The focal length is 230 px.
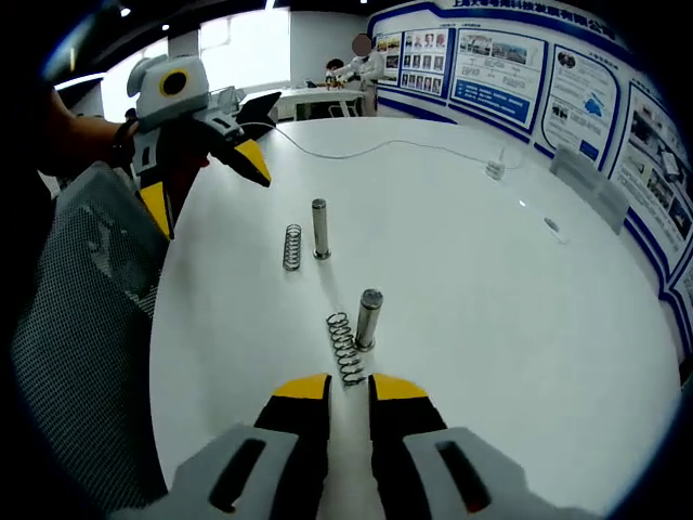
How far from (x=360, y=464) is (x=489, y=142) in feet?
3.269

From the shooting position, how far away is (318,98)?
5.471 feet

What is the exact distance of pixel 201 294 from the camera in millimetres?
177

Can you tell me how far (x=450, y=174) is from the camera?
37.0 cm

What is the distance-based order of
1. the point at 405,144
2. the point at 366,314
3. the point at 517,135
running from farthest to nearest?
the point at 517,135, the point at 405,144, the point at 366,314

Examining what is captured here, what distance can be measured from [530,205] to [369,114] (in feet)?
7.717

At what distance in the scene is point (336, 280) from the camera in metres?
0.196

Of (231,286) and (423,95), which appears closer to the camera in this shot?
(231,286)

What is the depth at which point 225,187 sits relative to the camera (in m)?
0.310

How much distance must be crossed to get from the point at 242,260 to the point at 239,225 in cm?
6.1

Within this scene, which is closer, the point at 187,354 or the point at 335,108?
the point at 187,354

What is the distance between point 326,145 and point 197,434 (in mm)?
506

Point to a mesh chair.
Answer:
(88, 326)

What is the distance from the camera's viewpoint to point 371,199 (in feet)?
0.938

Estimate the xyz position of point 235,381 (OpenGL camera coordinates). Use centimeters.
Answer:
(-8.0, -8.0, -13.0)

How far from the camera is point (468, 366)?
14.5cm

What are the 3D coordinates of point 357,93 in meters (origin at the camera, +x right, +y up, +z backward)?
(0.068, 1.659, -1.721)

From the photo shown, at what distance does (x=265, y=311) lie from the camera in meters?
0.171
